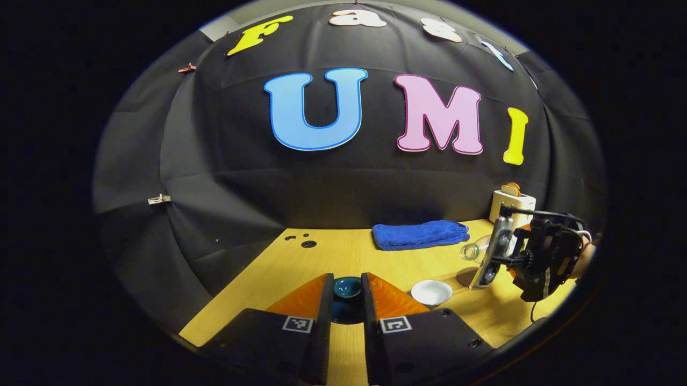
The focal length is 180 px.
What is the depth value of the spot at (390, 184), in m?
About 0.565 meters from the camera.
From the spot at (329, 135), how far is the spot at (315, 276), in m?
Best guess: 0.451 meters.
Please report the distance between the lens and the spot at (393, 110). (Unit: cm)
47.2 centimeters or so.
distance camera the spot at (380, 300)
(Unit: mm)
Its depth is about 86 millimeters.
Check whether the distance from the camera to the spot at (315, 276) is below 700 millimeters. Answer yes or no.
Yes
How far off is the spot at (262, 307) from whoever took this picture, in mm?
Approximately 248 millimeters.
